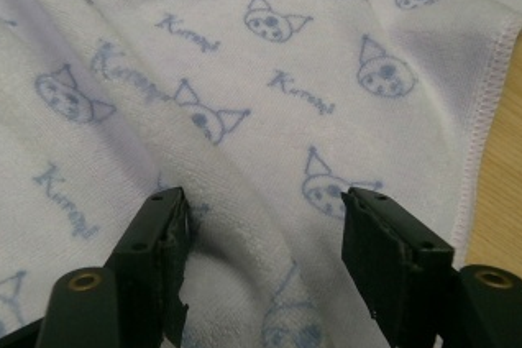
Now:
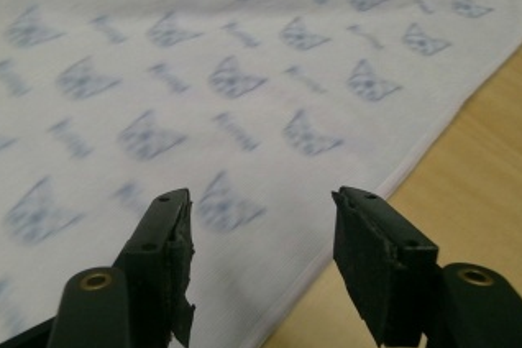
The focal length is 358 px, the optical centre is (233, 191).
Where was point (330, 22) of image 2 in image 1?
out of view
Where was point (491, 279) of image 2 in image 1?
on the gripper
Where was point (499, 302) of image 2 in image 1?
on the gripper
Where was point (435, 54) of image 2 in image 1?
out of view
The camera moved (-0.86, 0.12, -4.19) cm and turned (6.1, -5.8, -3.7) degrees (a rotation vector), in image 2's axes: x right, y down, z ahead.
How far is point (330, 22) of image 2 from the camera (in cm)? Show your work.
In image 1: out of view, so can't triangulate
Depth by eye ≈ 23.0 cm
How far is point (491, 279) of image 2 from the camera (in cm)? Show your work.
In image 1: it moves with the camera, so can't triangulate
Depth by eye ≈ 6.6 cm
